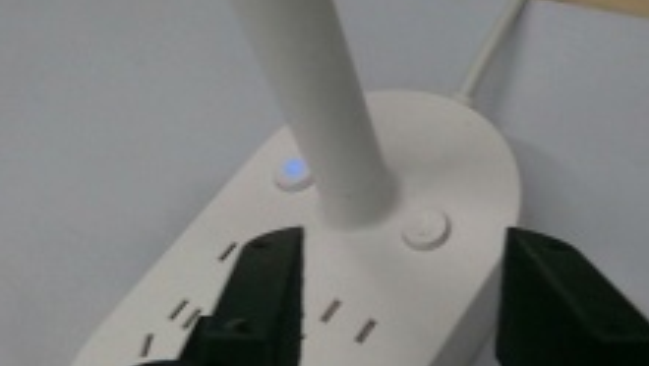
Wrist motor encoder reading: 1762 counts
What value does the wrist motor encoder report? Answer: 1762 counts.
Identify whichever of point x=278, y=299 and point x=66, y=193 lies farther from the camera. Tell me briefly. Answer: I think point x=66, y=193.
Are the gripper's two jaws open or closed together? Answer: Open.
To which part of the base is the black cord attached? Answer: The cord is white, not black; it attaches at the rounded end.
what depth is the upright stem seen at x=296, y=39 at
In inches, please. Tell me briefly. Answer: About 5.8 inches from the camera.
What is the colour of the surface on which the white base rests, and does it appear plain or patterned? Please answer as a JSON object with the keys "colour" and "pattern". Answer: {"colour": "grey", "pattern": "plain"}
